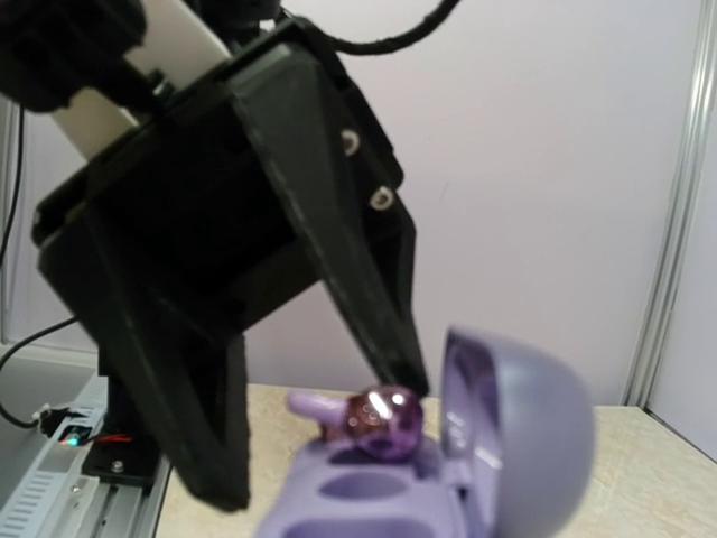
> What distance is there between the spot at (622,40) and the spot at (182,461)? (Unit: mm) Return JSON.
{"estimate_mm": 917}
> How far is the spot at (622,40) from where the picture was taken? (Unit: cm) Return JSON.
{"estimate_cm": 80.3}
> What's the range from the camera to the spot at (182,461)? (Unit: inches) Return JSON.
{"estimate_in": 4.2}
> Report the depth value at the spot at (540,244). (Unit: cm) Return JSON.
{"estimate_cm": 85.0}
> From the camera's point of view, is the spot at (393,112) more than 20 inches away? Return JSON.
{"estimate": true}
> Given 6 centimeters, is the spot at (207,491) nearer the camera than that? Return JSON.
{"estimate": false}
